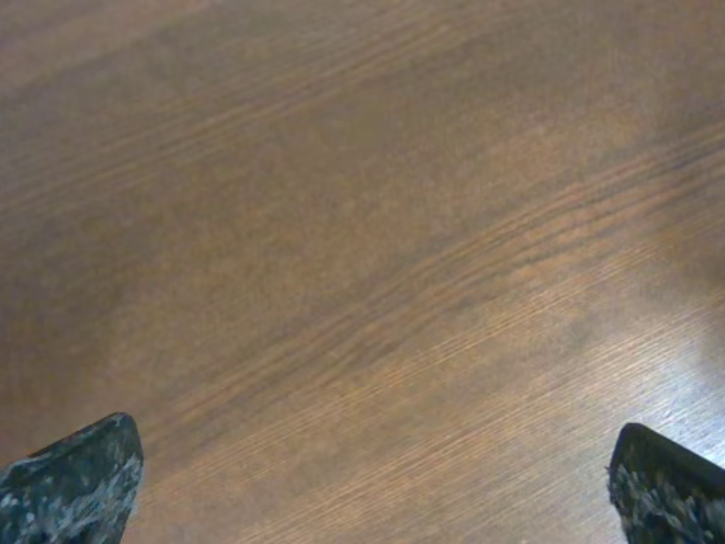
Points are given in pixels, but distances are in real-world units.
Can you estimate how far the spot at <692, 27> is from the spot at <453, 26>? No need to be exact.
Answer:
17 cm
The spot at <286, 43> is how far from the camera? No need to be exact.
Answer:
35 cm
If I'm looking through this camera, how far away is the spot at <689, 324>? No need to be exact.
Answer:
29 cm
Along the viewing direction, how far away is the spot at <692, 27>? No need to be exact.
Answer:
34 cm
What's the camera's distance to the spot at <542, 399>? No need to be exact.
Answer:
28 cm
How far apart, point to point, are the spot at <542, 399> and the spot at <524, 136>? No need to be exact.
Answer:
17 cm
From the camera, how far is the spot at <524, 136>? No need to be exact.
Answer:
32 cm
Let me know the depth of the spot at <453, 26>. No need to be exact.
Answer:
34 cm
